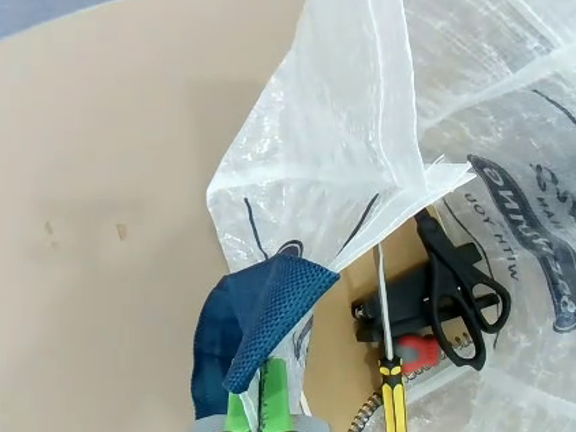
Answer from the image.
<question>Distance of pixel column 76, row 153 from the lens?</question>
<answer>0.364 meters</answer>
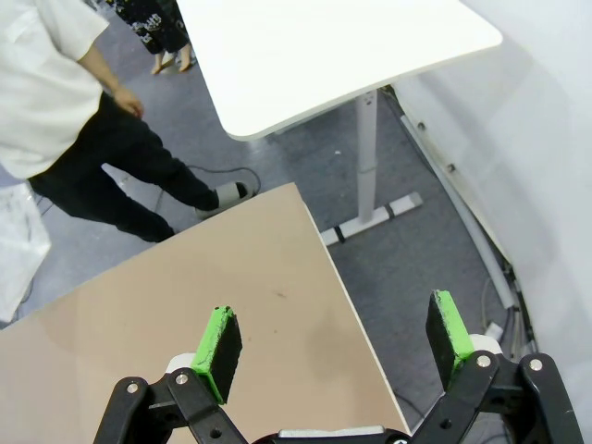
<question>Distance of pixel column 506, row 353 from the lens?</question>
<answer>1.056 meters</answer>
